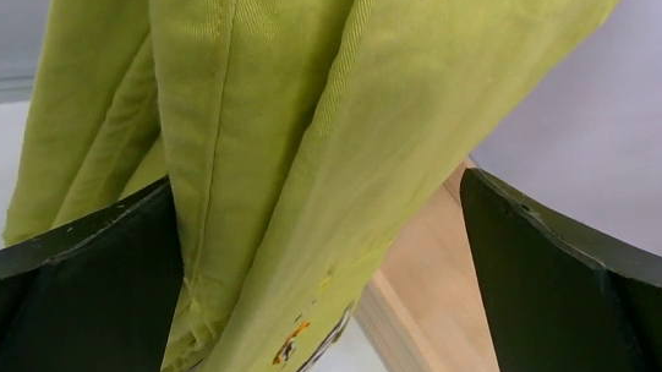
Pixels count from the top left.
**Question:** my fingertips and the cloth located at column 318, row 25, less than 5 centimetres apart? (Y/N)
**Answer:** N

